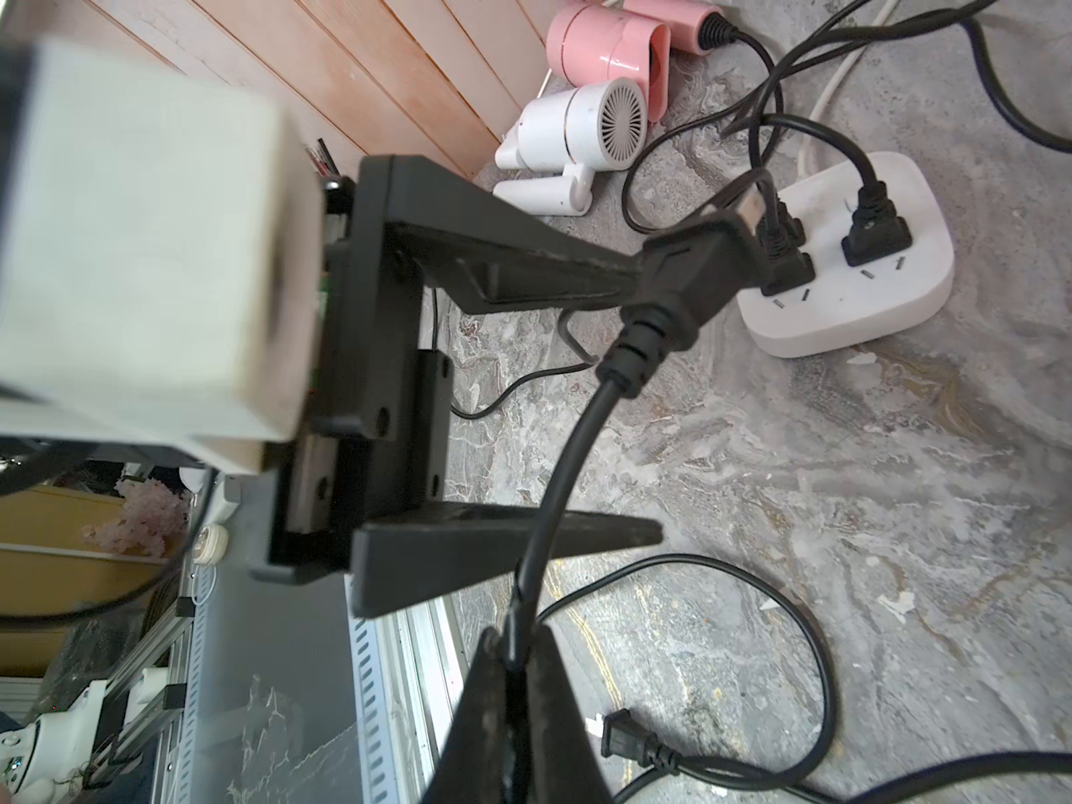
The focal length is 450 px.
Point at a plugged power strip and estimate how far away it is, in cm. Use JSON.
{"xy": [874, 299], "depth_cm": 22.6}
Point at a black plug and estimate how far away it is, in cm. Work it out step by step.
Position in the image: (878, 236)
Edges: (858, 192), (881, 256)
Apparent size = √((881 − 858)² + (256 − 192)²) = 68 px
Actual size ≈ 3.5 cm
Depth = focal length × actual size ÷ apparent size = 450 × 3.5 ÷ 68 = 23.2 cm
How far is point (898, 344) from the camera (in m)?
0.240
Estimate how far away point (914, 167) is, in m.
0.235
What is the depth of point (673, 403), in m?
0.311
